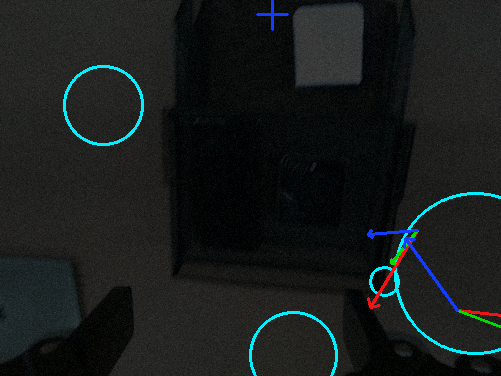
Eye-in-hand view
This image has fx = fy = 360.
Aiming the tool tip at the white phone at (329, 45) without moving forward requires 8.6 cm to the right and 16.8 cm up.
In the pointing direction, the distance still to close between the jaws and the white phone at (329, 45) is 26.3 cm.
